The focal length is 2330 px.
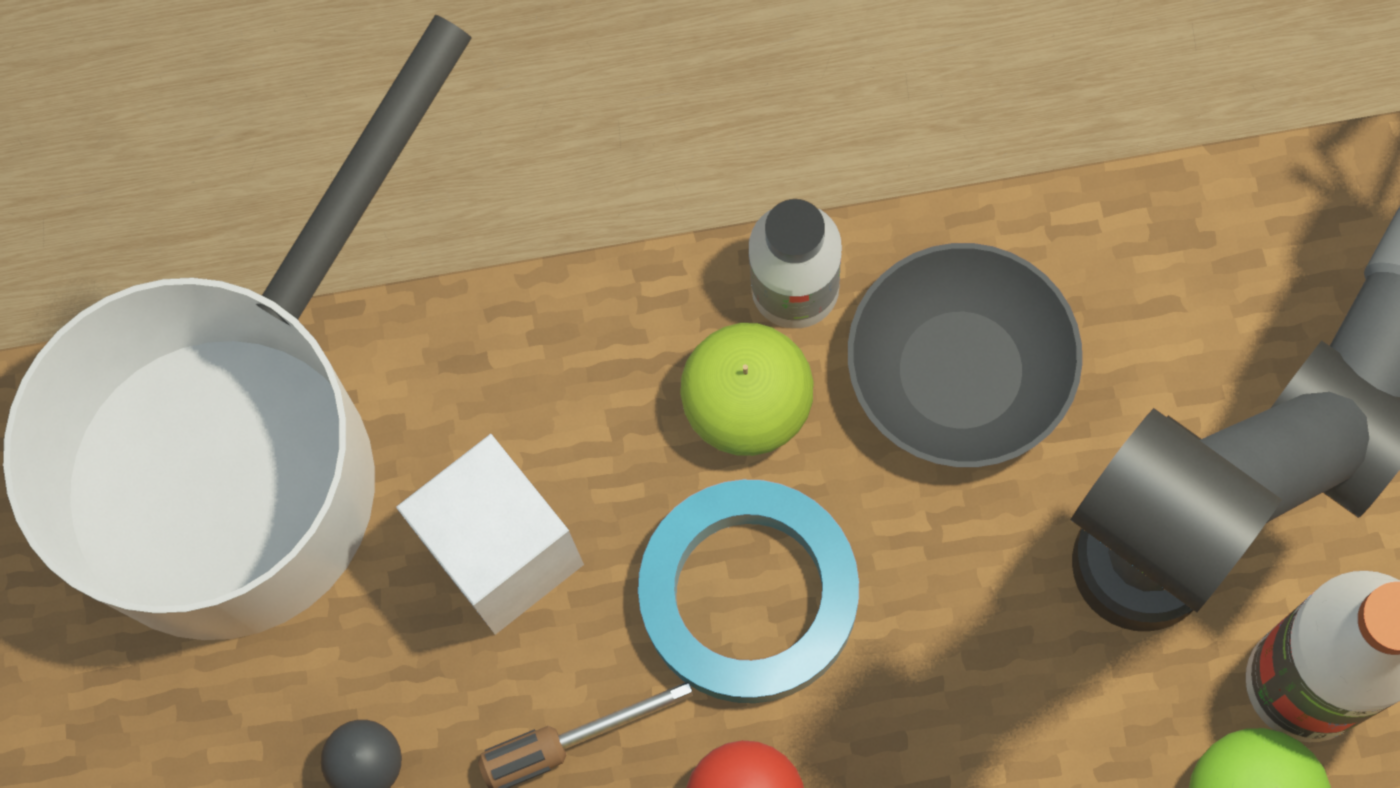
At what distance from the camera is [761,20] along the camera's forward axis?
2054 mm

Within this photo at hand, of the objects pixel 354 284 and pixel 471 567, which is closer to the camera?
pixel 471 567

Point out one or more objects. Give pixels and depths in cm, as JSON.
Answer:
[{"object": "ball", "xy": [361, 756], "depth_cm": 115.8}, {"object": "bottle", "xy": [795, 264], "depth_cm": 117.4}]

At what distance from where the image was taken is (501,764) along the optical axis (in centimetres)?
117.3

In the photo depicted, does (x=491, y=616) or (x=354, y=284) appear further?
(x=354, y=284)

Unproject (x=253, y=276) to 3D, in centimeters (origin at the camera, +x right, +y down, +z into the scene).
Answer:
(-38.4, -10.1, 200.9)

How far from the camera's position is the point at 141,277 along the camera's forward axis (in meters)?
2.013

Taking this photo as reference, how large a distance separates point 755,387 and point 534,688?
19.4 cm

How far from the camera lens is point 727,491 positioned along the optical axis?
120.3 centimetres

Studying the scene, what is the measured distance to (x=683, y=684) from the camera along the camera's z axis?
118.9 centimetres

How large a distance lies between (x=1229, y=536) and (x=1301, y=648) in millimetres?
226

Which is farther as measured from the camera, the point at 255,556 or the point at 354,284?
the point at 354,284

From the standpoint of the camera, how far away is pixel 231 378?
125.1 cm

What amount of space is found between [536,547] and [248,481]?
7.49 inches

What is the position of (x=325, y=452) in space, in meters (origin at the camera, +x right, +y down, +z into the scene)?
(-0.199, 0.031, 1.238)

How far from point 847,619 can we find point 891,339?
15.5 cm

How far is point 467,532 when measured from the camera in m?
1.139

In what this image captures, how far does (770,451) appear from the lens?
1203 mm
